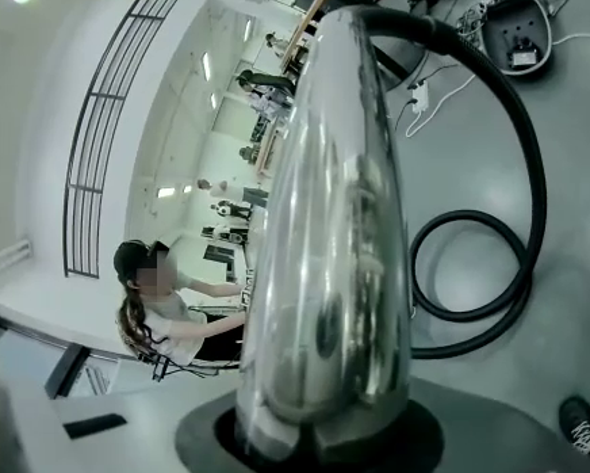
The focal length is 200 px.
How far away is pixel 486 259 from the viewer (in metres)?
0.530

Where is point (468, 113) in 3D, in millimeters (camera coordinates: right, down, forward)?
(766, -590, 682)

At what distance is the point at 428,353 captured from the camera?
550 mm

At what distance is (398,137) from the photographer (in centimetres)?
110.7

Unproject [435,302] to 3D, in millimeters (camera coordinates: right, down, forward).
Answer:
(550, 252, 670)

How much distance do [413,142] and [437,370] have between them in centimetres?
111.5

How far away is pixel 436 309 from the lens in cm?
63.6

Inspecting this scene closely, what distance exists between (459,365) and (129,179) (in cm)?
422.8

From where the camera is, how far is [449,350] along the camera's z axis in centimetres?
49.7

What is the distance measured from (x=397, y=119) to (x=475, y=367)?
4.532 ft

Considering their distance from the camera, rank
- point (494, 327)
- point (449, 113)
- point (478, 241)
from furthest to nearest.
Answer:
1. point (449, 113)
2. point (478, 241)
3. point (494, 327)

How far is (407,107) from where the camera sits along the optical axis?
3.520ft

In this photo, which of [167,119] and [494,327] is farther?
[167,119]

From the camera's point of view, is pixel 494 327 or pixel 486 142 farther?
pixel 486 142

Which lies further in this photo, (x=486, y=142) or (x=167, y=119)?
(x=167, y=119)

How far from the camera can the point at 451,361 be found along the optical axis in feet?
1.732

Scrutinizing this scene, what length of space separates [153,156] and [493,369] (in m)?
4.951

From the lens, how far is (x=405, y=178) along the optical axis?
0.992 metres

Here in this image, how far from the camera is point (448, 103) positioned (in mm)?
794

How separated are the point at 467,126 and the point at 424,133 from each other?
0.845 ft

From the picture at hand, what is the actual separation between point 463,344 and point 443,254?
1.190 ft

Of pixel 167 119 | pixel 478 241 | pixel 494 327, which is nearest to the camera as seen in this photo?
pixel 494 327

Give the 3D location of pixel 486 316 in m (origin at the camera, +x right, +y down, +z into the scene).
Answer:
(0.624, 0.247, 0.472)
